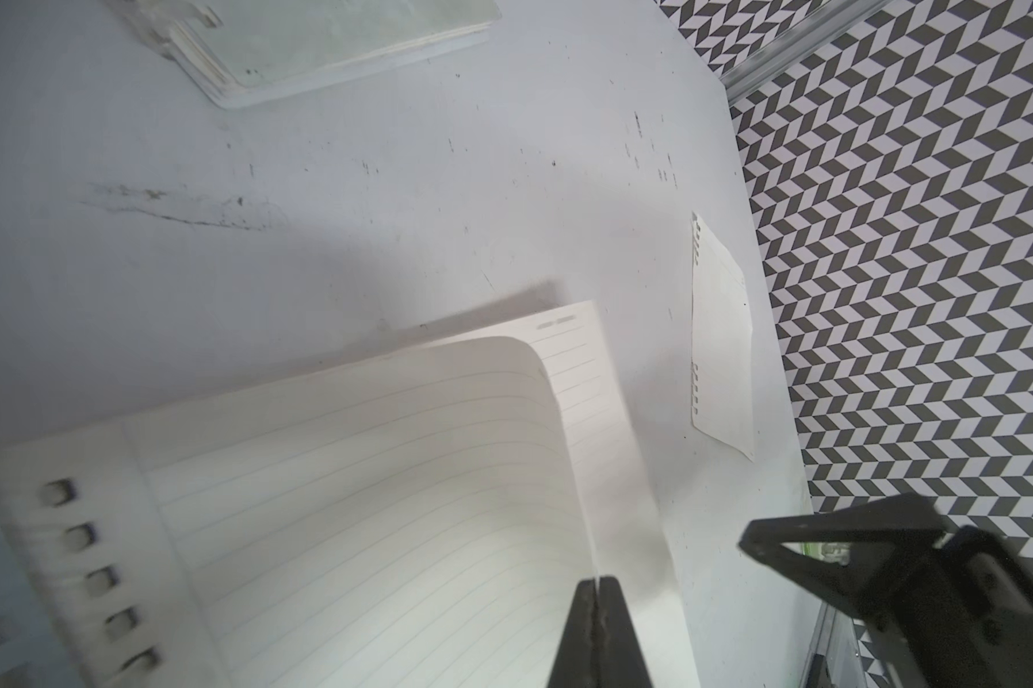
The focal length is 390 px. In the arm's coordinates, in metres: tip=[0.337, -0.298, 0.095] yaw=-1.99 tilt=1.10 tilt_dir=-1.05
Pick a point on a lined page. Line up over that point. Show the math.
Lined page: pixel (562, 332)
Spot straight below the gripper: (431, 558)
Error right in the picture ≈ 0.056 m
Error up in the picture ≈ 0.094 m
Picture right, in the arm's axes = (cos(yaw), sin(yaw)) = (cos(-1.99), sin(-1.99)) = (-0.407, -0.913)
Picture up, in the arm's axes = (-sin(yaw), cos(yaw)) = (0.913, -0.407)
Move = error right · picture right + error up · picture up = 0.056 · (-0.407, -0.913) + 0.094 · (0.913, -0.407) = (0.063, -0.089) m
Target = tip + move = (0.337, -0.298) + (0.063, -0.089) = (0.400, -0.387) m
Distance to move = √(0.063² + (-0.089)²) = 0.109 m
Lined up before moving (within 0.02 m)? 0.109 ≥ 0.02, so no
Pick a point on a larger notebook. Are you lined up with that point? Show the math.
Larger notebook: pixel (355, 523)
Spot straight below the gripper: (431, 558)
Error right in the picture ≈ -0.027 m
Error up in the picture ≈ 0.011 m
Picture right, in the arm's axes = (cos(yaw), sin(yaw)) = (cos(-1.99), sin(-1.99)) = (-0.407, -0.913)
Picture up, in the arm's axes = (-sin(yaw), cos(yaw)) = (0.913, -0.407)
Move = error right · picture right + error up · picture up = -0.027 · (-0.407, -0.913) + 0.011 · (0.913, -0.407) = (0.021, 0.020) m
Target = tip + move = (0.337, -0.298) + (0.021, 0.020) = (0.358, -0.278) m
Distance to move = √(0.021² + 0.020²) = 0.029 m
Lined up (within 0.02 m)? 0.029 ≥ 0.02, so no
